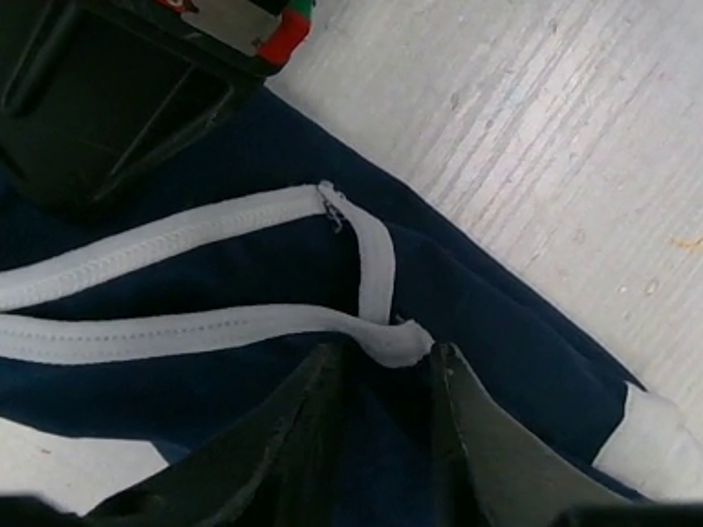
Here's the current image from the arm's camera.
distance from camera to the spot at pixel [652, 75] (mm): 169
the spot at pixel [130, 26] depth (mm): 85
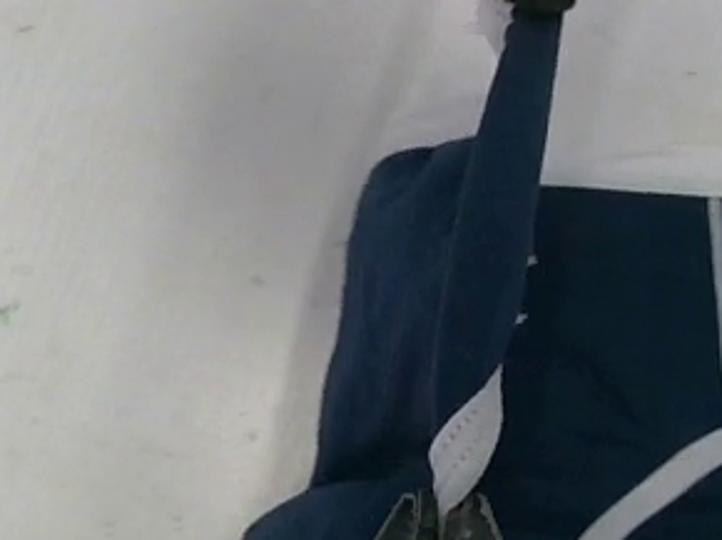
distance from camera to the spot at pixel [222, 334] (mm): 281
the spot at pixel [688, 454] depth (mm): 263
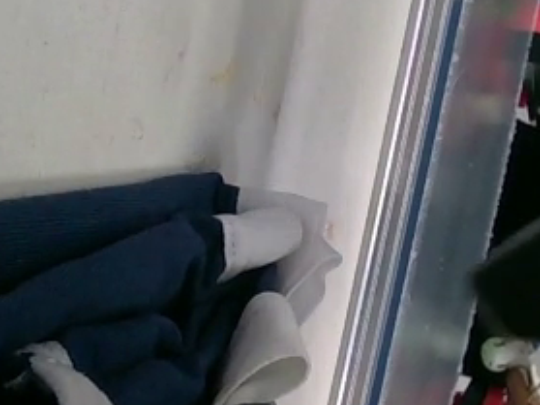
distance from camera to the spot at pixel [343, 347] (mm): 285
the spot at pixel [411, 76] depth (mm): 297
